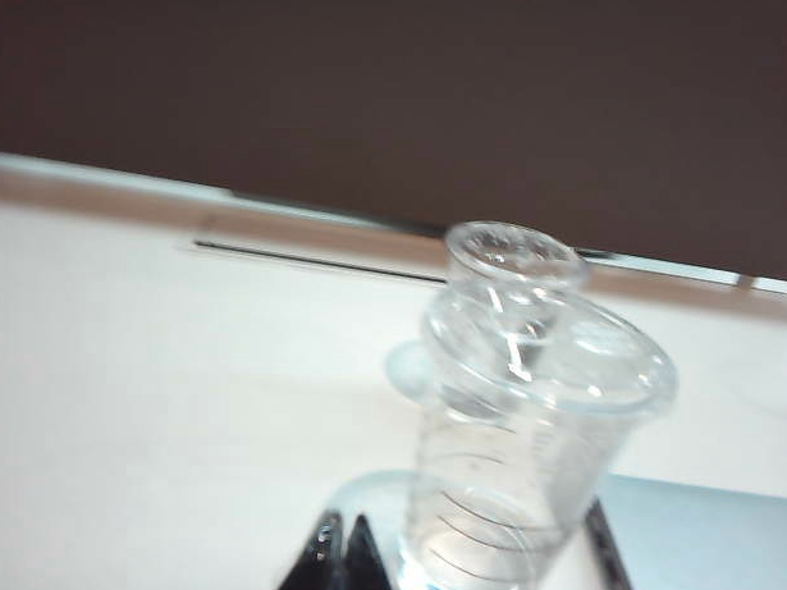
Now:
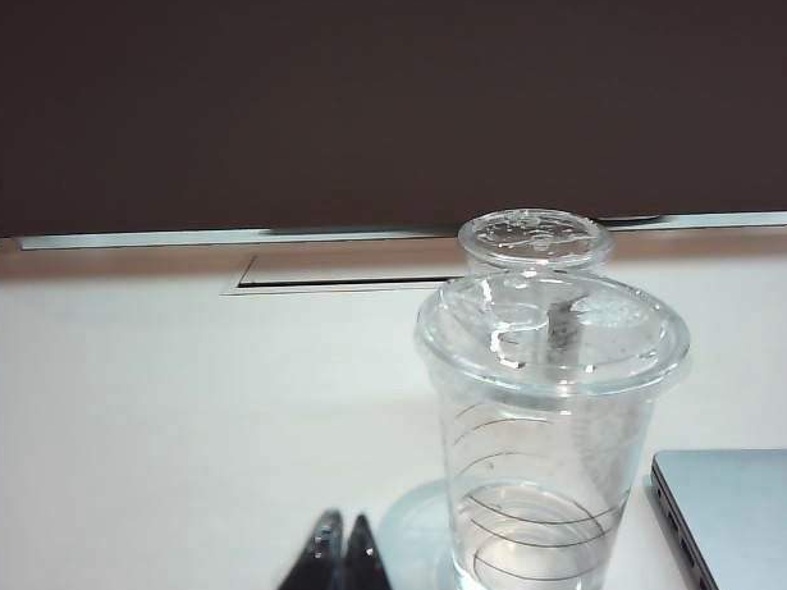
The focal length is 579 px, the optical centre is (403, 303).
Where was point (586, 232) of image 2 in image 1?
[566, 258]
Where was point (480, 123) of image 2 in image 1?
[464, 130]
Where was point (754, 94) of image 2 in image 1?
[714, 157]
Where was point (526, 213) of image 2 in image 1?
[512, 228]
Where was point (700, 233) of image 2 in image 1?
[641, 275]
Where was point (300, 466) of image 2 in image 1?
[248, 437]
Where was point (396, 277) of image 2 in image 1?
[357, 264]
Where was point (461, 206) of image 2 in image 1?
[429, 207]
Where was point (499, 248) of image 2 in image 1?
[485, 258]
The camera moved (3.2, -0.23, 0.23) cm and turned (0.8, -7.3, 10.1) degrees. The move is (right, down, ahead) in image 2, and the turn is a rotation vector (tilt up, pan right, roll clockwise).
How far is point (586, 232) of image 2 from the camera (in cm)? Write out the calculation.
Same point in image 1: (566, 258)
Lens distortion: small
Without the rotation = (566, 258) rotated by (-0.8, 7.3, -10.1) degrees = (638, 229)
Parallax in x = 638 - 586 = 52 px
Pixels from centre = 638 - 403 = 235 px
Depth = (focal length * move right - pixels from centre * move ahead) / parallax = (579 * 3.2 - 235 * 0.23) / 52 = (1852.8 - 54.05) / 52 = 1798.75 / 52 = 34.6 cm
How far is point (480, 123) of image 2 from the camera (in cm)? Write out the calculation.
Same point in image 1: (464, 130)
Lens distortion: small
Without the rotation = (464, 130) rotated by (-0.8, 7.3, -10.1) degrees = (508, 121)
Parallax in x = 508 - 480 = 28 px
Pixels from centre = 508 - 403 = 105 px
Depth = (focal length * move right - pixels from centre * move ahead) / parallax = (579 * 3.2 - 105 * 0.23) / 28 = (1852.8 - 24.15) / 28 = 1828.65 / 28 = 65.3 cm
